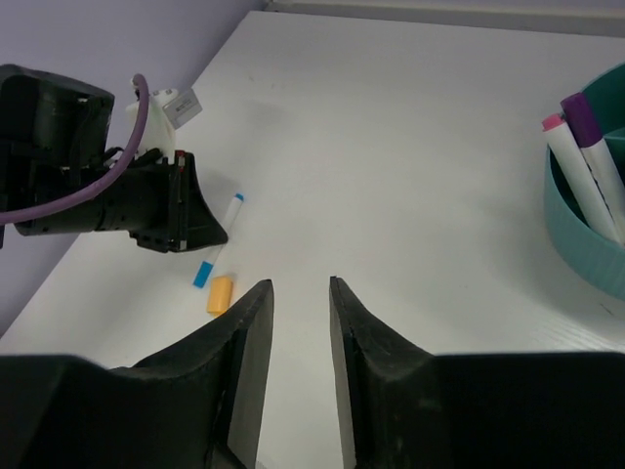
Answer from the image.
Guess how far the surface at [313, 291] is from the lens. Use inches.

14.8 inches

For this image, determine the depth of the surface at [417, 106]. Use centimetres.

42.0 centimetres

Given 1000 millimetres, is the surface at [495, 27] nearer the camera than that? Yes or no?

yes

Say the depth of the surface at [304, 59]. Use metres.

0.552 metres

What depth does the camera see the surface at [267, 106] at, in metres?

0.541 metres

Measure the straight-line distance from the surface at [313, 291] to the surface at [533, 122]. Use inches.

10.1 inches

